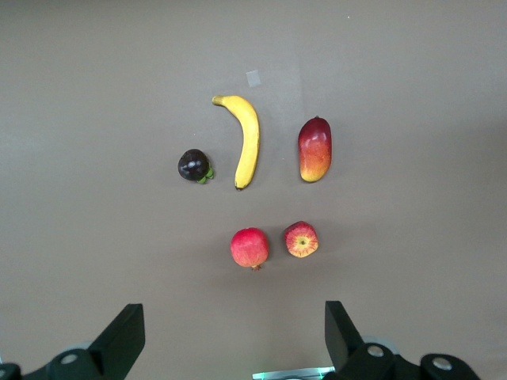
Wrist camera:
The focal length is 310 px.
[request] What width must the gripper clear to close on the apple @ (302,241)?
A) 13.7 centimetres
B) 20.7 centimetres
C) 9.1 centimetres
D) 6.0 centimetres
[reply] D
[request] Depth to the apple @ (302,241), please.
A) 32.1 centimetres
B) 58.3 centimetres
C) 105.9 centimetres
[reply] B
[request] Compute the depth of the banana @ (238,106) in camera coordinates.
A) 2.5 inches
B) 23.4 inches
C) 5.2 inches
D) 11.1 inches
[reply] B
